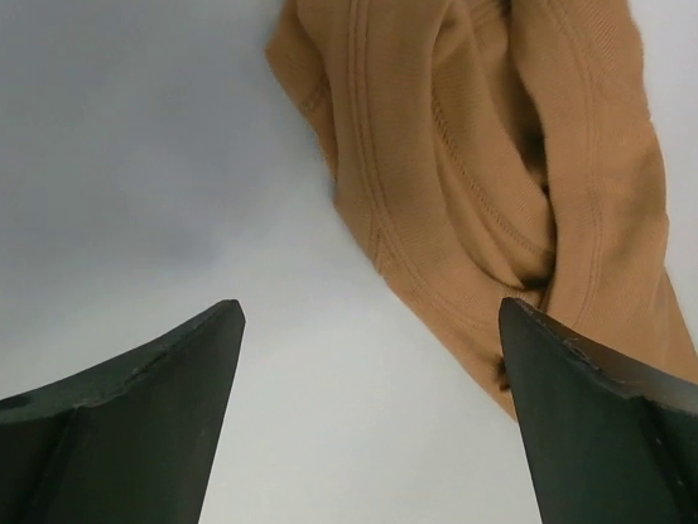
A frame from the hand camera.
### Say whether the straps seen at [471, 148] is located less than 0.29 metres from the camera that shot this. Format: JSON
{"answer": true}

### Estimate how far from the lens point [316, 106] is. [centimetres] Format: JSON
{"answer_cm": 15.4}

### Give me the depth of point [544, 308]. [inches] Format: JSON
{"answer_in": 8.3}

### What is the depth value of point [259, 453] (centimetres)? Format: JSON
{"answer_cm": 20.4}

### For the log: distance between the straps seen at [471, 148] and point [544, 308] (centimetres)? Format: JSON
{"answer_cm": 8.1}

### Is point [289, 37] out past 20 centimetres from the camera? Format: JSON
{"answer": false}

